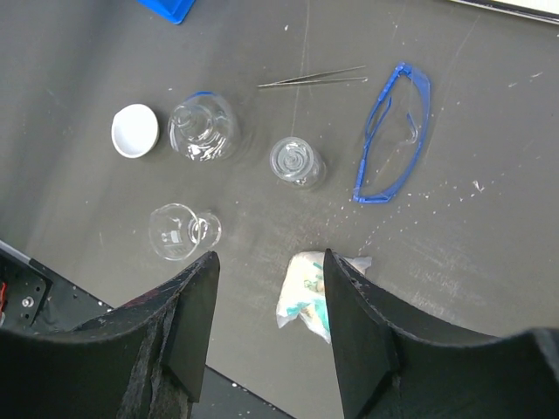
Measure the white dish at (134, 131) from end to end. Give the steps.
Physical span ~ 6.5 cm
Endpoints: (134, 104), (134, 157)
Apparent span = 157 - 104 = 53 px
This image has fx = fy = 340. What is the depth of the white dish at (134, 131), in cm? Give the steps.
Distance = focal length * physical span / apparent span = 340 * 6.5 / 53 = 41.7 cm
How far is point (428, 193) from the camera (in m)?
0.355
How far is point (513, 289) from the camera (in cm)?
33.4
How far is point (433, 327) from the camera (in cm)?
7.1
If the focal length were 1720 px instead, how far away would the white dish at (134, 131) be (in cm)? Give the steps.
Distance = focal length * physical span / apparent span = 1720 * 6.5 / 53 = 210.9 cm
